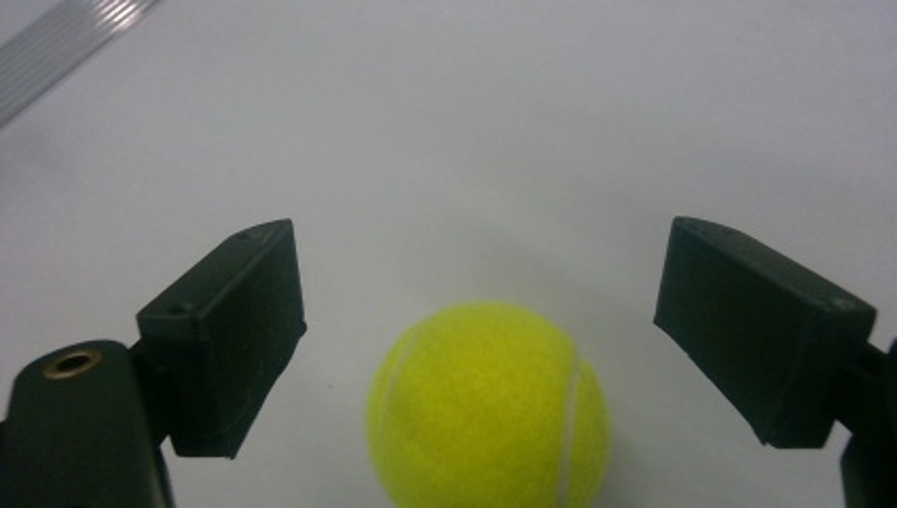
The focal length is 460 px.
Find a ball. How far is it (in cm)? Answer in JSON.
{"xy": [487, 409], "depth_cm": 10.7}
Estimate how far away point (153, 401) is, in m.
0.067
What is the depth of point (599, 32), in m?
0.234
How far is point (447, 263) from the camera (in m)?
0.194
